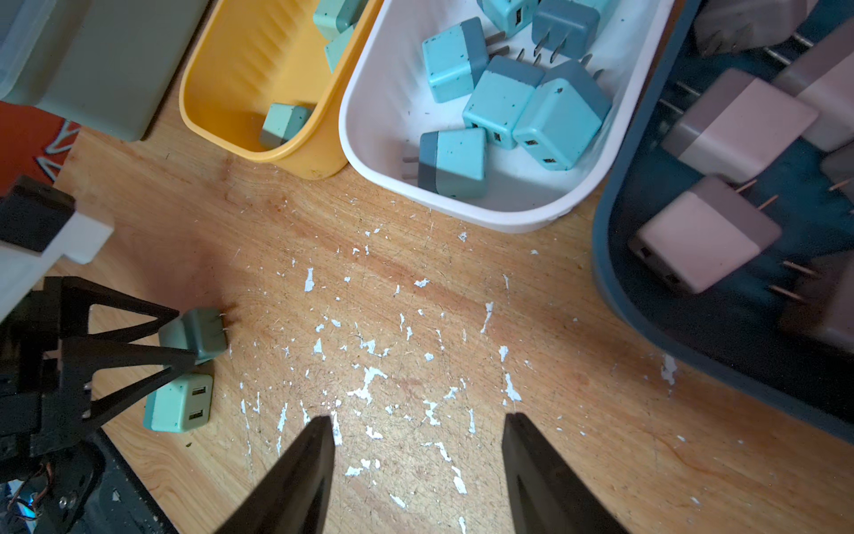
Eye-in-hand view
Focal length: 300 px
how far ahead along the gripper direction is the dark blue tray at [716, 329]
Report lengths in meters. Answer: 0.070 meters
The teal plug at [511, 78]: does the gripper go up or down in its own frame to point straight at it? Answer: Up
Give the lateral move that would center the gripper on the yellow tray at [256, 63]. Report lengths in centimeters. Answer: Left 16.7 centimeters
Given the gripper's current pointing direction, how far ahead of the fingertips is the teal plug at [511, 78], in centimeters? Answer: 16.8 centimeters
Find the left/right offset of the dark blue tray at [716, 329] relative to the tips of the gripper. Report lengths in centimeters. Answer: Right 16.3 centimeters
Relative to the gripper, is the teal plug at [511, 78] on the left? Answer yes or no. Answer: No
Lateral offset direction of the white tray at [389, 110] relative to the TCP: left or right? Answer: Left
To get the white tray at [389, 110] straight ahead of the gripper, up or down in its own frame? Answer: Up
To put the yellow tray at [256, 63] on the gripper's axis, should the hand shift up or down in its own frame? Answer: Up
